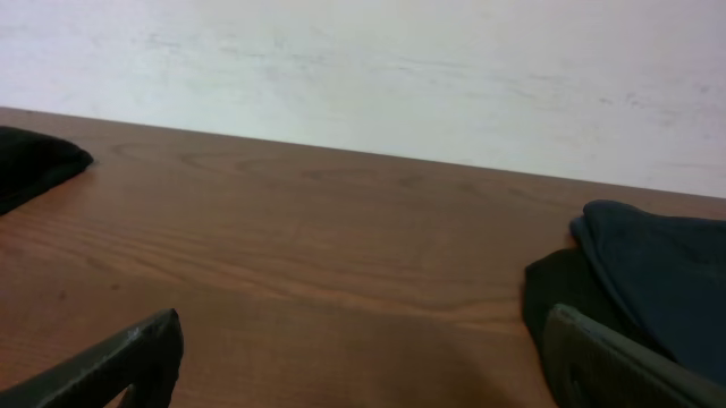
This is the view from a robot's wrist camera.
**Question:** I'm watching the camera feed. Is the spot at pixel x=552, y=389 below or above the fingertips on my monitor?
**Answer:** below

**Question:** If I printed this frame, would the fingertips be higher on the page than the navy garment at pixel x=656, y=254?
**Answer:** no

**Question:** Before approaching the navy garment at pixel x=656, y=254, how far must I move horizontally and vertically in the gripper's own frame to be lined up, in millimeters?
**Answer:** right: 287 / down: 122

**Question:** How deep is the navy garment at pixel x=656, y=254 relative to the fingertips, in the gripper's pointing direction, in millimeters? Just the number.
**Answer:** 232

